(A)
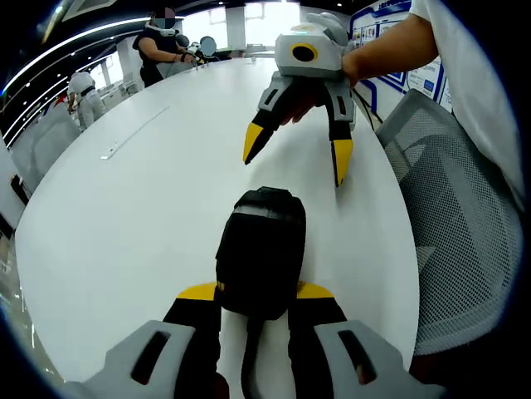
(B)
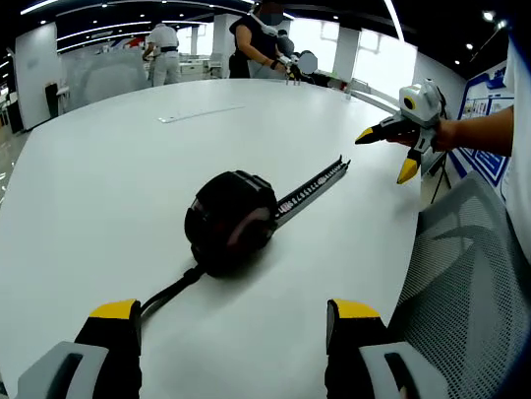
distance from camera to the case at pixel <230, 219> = 149 mm
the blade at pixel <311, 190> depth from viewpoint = 305 mm
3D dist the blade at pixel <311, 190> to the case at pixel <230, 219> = 185 mm
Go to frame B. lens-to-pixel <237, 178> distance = 162 mm
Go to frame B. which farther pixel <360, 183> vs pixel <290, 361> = pixel <360, 183>
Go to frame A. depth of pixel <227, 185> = 217 mm
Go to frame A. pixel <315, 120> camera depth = 337 mm
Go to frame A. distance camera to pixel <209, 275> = 147 mm
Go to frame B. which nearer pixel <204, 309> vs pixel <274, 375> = pixel <274, 375>
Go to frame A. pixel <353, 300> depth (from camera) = 129 mm
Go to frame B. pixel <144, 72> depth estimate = 825 mm
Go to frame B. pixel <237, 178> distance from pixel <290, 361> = 157 mm
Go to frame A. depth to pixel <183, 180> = 224 mm
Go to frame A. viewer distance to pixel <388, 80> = 1489 mm
